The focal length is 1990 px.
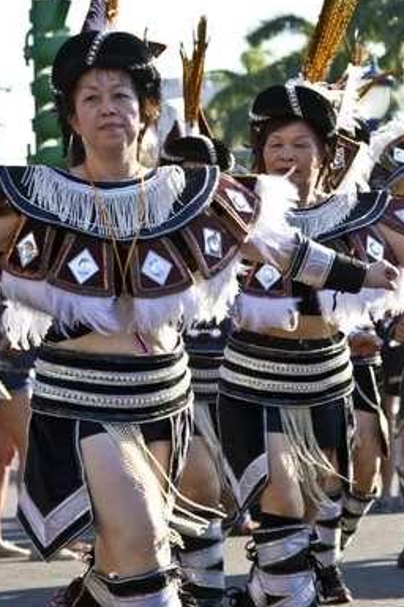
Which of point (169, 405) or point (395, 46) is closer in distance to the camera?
point (169, 405)

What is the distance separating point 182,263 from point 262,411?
1.60m

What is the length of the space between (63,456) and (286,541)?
1.52 m

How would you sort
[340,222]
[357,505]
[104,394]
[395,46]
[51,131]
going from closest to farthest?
[104,394] → [340,222] → [357,505] → [51,131] → [395,46]

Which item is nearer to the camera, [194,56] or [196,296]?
[196,296]

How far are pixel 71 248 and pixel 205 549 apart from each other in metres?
2.91

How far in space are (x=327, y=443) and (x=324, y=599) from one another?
163 centimetres

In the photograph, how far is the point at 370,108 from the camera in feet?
29.6

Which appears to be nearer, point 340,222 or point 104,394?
point 104,394

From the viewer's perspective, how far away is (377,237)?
24.9ft

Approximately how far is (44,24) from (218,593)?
665 centimetres

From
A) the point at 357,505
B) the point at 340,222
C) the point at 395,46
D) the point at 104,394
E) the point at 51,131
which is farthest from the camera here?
the point at 395,46

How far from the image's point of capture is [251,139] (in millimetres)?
8182

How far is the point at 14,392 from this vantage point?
38.9ft

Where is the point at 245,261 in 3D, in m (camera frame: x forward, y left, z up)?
(8.12, -0.18, 0.17)

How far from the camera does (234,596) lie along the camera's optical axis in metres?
7.94

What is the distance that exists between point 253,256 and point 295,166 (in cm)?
139

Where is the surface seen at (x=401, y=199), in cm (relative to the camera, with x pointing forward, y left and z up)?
(770, -77, 40)

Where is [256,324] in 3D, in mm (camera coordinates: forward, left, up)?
(7738, -211, -83)

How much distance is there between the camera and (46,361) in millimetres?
6213

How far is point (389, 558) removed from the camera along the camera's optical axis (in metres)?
11.4

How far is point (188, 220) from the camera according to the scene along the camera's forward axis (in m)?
6.26

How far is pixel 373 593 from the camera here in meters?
9.82
